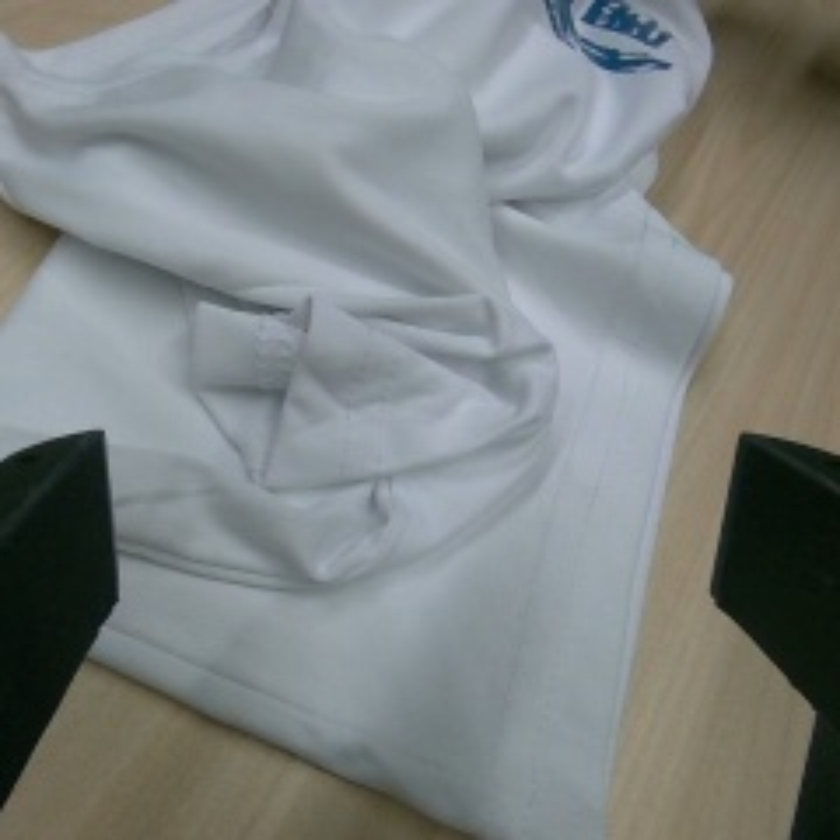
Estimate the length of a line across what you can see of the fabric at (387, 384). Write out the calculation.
Real span ≈ 15.5 cm
Edge pixels: (3, 320), (673, 433)
Apparent span = √((673 − 3)² + (433 − 320)²) = 679 px
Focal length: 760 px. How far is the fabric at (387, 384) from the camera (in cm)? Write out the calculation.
Distance = focal length × real span / apparent span = 760 × 15.5 / 679 = 17.3 cm
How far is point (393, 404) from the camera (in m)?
0.15
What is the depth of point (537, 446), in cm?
16.6
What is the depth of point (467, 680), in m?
0.14
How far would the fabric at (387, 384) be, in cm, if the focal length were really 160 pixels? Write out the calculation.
Distance = focal length × real span / apparent span = 160 × 15.5 / 679 = 3.7 cm
